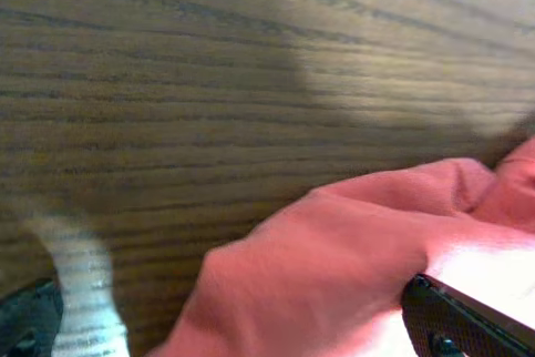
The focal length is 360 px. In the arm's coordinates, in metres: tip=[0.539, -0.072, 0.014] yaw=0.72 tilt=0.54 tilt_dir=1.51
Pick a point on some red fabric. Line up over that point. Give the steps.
Red fabric: pixel (292, 305)
Going straight down, the gripper lands at: (228, 295)
Gap right in the image: about 0.016 m
Gap up in the image: about -0.002 m
Image right, in the arm's axes = (cos(yaw), sin(yaw)) = (cos(0.72), sin(0.72)) = (0.752, 0.659)
Image up, in the arm's axes = (-sin(yaw), cos(yaw)) = (-0.659, 0.752)
Move = gap right * image right + gap up * image up = 0.016 * (0.752, 0.659) + (-0.002) * (-0.659, 0.752) = (0.013, 0.009) m
New position = tip + move = (0.539, -0.072) + (0.013, 0.009) = (0.552, -0.063) m
Distance to move = sqrt(0.013^2 + 0.009^2) = 0.016 m
Lined up before the move (within 0.02 m)? 0.016 < 0.02, so yes
